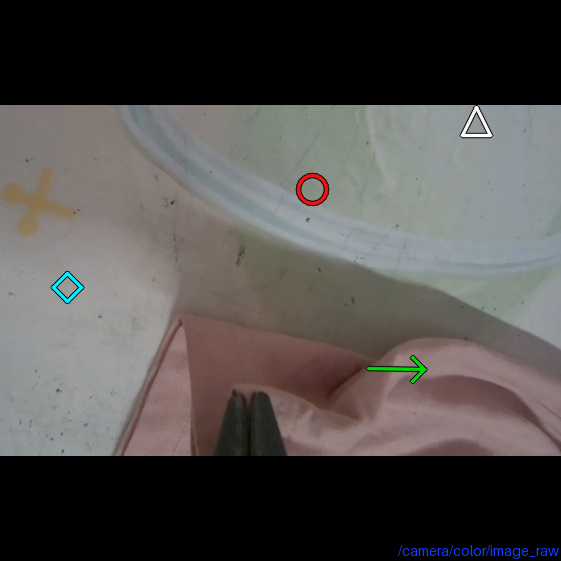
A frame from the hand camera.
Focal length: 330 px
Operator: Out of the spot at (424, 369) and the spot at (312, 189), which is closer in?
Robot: the spot at (312, 189)
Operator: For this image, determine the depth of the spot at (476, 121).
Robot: 0.166 m
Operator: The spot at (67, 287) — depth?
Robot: 0.122 m
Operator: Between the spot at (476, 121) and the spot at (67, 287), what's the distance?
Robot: 0.200 m
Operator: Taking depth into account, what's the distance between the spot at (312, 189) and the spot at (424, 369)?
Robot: 0.098 m
